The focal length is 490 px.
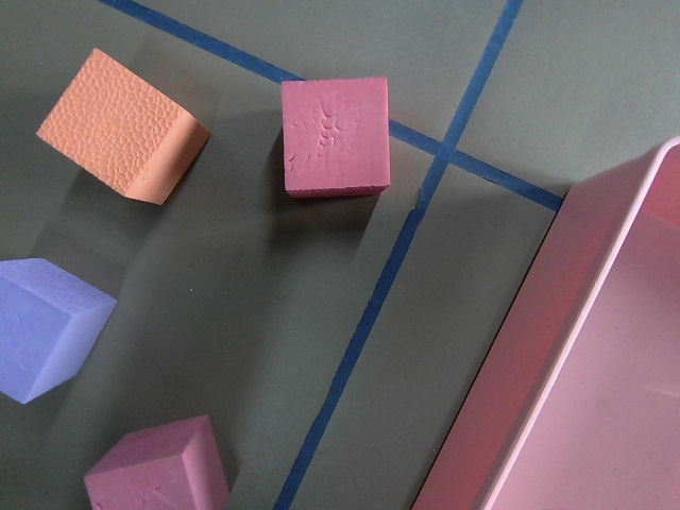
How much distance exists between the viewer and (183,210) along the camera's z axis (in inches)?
13.16

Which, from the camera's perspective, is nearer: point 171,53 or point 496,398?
point 496,398

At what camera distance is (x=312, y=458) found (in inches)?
13.44

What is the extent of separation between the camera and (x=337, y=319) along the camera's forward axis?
1.109 ft

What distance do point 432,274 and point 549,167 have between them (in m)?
0.108

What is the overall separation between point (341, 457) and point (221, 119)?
0.809 ft

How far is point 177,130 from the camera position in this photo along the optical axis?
28.2 centimetres

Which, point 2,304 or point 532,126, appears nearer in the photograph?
point 2,304

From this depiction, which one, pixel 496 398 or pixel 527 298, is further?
pixel 527 298

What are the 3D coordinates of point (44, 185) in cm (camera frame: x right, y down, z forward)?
(-20.2, -4.6, 33.3)

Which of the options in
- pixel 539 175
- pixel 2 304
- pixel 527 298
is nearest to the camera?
pixel 2 304

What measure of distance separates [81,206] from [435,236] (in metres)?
0.242

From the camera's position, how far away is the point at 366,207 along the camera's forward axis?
336mm

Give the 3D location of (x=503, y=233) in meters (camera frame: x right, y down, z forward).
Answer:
(0.111, -0.014, 0.337)

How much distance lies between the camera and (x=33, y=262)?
1.041 feet

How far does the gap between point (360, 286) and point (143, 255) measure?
0.490 feet

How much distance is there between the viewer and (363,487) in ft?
1.123

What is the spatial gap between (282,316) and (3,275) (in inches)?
6.48

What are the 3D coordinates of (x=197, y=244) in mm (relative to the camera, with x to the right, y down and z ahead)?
(-98, -6, 335)

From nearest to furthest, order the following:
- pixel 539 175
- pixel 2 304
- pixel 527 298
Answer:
pixel 2 304 < pixel 527 298 < pixel 539 175

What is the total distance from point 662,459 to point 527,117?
257 mm

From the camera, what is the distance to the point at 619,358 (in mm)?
339

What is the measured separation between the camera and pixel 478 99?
33.4 centimetres
